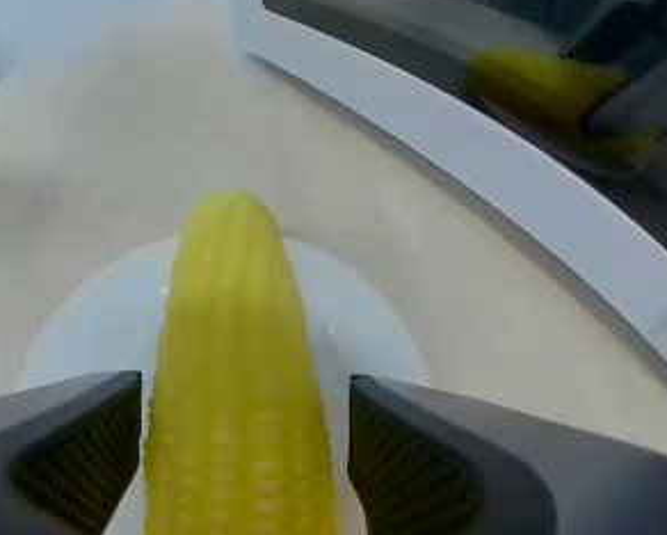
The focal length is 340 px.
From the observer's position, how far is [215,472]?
0.072 m

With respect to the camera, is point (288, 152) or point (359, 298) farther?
point (288, 152)

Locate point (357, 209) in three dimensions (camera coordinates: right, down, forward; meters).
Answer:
(0.013, -0.030, 0.180)

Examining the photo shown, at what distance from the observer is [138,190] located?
0.551 ft

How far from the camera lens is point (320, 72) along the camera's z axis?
0.649ft

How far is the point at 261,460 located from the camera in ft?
0.247

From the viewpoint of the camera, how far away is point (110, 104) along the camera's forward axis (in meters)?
0.206

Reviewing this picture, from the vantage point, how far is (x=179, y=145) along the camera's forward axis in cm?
19.0

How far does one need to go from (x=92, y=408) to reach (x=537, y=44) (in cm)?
18.3

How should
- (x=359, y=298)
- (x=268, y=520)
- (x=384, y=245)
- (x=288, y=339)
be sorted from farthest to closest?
(x=384, y=245)
(x=359, y=298)
(x=288, y=339)
(x=268, y=520)

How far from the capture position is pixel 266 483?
0.073 m

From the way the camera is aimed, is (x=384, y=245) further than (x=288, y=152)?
No

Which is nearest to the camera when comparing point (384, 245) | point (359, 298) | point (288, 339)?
point (288, 339)

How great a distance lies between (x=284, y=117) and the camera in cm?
21.4

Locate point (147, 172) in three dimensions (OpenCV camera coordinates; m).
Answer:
(-0.107, -0.054, 0.175)

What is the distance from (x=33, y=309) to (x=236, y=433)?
4.98 inches

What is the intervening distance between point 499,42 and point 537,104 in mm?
29

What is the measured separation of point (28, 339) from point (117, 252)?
0.196 ft

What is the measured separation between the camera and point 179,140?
192mm

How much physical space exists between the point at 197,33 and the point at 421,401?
36.1 cm

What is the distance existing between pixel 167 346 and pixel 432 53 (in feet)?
0.538

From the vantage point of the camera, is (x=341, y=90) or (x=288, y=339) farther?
(x=341, y=90)

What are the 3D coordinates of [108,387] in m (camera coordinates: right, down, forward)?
(-0.053, 0.032, 0.072)
